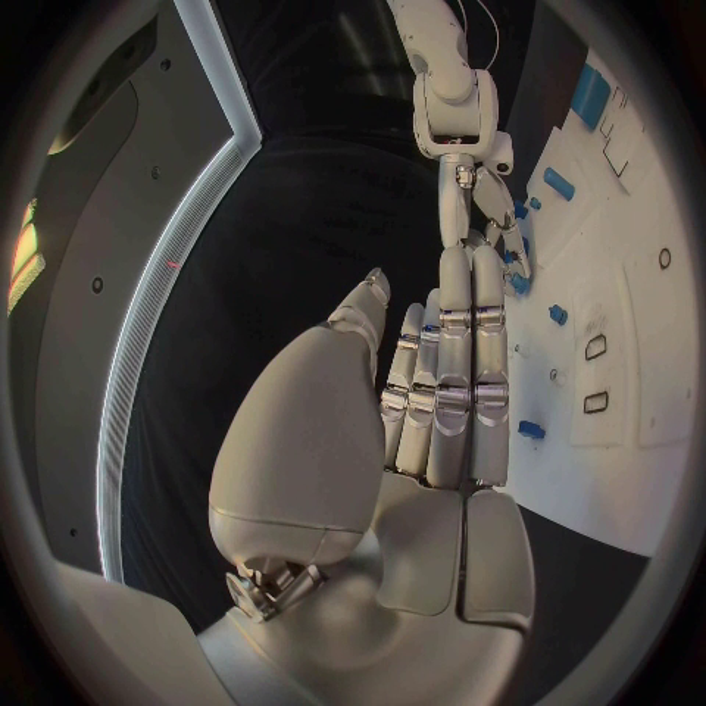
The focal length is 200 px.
**Question:** what is distance of the small blue peg @ <530, 430> to the camera
Measure in m. No need to be exact.
**Answer:** 0.14 metres

**Question:** What's the camera's distance to the surface at <286, 172> in m? No need to be exact.
**Answer:** 0.96 metres

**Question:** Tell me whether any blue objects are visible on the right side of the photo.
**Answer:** Yes, there are several blue objects on the right side.

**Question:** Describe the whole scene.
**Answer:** A wide, round camera view looks along a pale robotic hand with metallic finger joints, and a second robotic hand and arm are visible beyond it. On the right is a white surface with several blue pieces and some dark outlined shapes, while a bright strip of light curves along the left. The middle of the background is dark.

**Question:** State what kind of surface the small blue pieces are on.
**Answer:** They are on a white surface with dark outlined shapes on it.

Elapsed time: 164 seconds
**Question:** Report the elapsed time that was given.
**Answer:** 164 seconds

